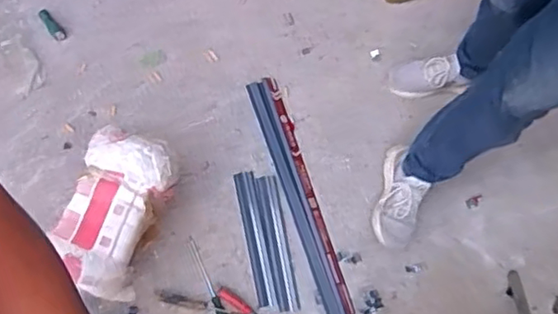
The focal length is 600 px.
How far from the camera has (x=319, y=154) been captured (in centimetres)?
153.5

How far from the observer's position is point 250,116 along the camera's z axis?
1522 mm

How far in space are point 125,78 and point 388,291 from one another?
0.838 metres

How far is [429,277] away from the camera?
1.475 meters

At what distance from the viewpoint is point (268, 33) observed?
1.608 meters

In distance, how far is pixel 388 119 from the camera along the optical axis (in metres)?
1.594

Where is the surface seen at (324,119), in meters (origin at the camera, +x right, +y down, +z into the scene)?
(0.114, -0.095, 1.572)

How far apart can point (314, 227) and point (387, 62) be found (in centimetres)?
48.9

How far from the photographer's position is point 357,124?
1.583m

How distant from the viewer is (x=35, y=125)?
1.438 m

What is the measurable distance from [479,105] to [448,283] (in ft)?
1.605

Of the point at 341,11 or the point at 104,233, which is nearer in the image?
the point at 104,233

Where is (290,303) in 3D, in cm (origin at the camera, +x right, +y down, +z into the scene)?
(2.4, 34.9, 143.1)

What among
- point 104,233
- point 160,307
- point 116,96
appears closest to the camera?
point 104,233

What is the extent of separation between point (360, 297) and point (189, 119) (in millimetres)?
603

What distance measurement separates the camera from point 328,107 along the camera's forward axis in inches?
62.36

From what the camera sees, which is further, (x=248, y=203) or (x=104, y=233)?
(x=248, y=203)

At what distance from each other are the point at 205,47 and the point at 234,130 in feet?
0.798

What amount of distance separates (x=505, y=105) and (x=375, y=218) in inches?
18.21

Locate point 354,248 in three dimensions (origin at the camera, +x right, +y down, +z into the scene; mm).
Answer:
(178, 221, 1478)

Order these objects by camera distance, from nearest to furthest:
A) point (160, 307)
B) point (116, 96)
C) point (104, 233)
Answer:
point (104, 233)
point (160, 307)
point (116, 96)

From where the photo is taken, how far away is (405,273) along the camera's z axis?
1.472 metres
